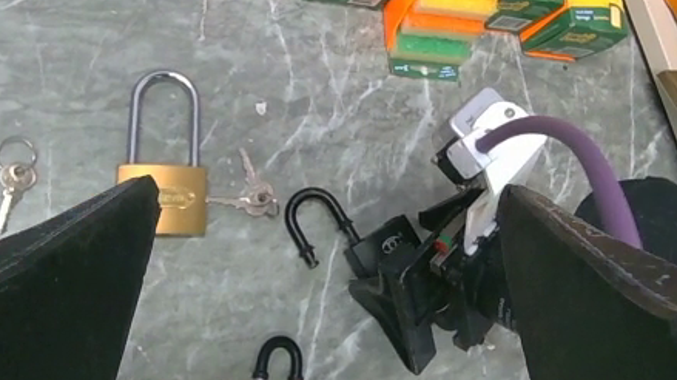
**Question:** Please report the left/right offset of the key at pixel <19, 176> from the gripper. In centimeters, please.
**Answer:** 20.1 cm left

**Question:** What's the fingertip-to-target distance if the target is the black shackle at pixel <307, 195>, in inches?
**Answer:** 11.5 in

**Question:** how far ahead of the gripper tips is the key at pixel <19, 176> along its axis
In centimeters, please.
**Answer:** 12.6 cm

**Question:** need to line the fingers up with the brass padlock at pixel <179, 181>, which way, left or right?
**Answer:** left

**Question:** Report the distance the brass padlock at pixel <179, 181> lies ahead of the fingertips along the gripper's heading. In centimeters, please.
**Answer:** 13.9 cm

